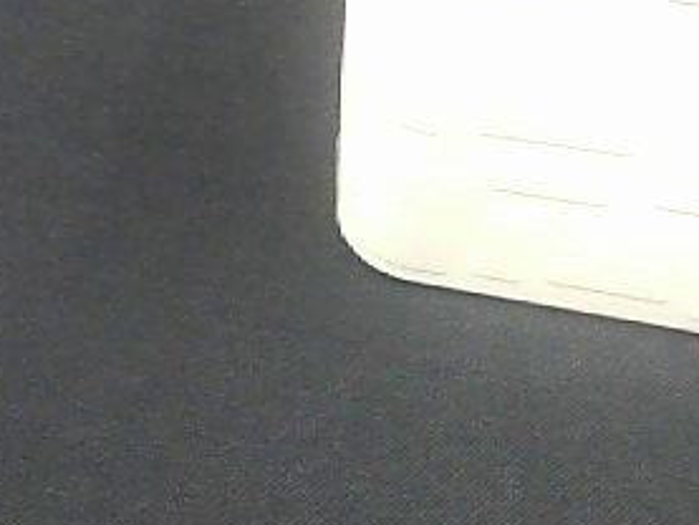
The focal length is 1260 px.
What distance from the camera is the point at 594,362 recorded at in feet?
1.466

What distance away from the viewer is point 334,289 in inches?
17.91

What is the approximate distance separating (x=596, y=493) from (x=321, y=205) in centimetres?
14.6

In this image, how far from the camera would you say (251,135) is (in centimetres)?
50.2

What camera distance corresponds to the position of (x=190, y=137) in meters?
0.497

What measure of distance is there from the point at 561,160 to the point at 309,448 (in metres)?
0.120

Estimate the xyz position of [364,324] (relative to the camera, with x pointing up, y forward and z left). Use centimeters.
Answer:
(-2.2, 44.6, -0.5)

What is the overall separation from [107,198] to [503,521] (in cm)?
18.8

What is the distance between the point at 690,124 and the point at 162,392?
182mm

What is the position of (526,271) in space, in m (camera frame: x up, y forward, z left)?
(-0.003, 0.447, -0.060)

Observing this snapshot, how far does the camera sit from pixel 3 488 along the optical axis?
385 millimetres

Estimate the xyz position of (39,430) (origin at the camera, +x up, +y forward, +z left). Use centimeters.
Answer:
(-5.5, 40.1, 10.1)

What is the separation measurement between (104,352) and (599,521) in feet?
0.554

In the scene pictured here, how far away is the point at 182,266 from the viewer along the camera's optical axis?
1.488 feet

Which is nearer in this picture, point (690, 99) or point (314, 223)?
point (690, 99)

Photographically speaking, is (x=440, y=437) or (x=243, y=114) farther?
(x=243, y=114)

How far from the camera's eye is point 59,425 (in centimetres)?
40.3

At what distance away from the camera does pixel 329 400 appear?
423 mm

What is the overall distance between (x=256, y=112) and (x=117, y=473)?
0.177 m

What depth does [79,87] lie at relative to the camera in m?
0.509
